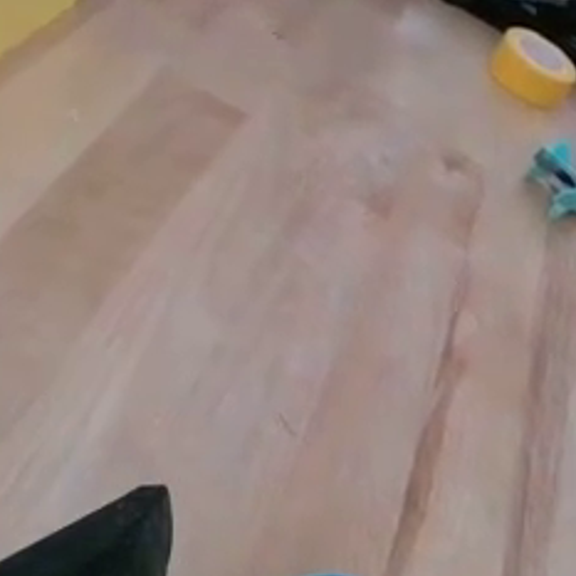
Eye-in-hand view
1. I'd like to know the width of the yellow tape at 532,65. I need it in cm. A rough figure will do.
6
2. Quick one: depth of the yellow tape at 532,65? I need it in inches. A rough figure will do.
22
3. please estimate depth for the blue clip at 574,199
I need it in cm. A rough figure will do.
50
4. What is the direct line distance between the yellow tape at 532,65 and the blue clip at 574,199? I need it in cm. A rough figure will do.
13
